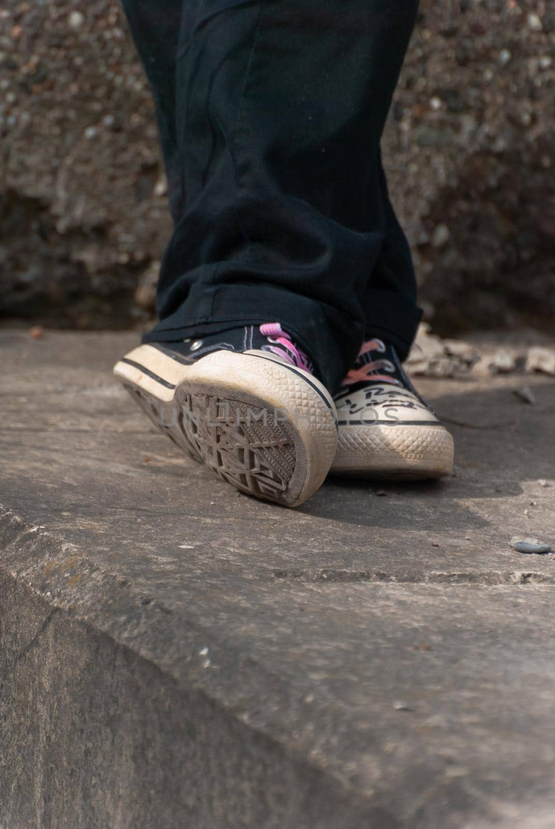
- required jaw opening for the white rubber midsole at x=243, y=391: 3.3 inches
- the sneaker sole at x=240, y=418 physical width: 3.4 inches
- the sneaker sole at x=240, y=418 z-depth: 33.4 inches
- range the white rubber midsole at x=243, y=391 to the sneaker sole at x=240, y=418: 0.8 inches
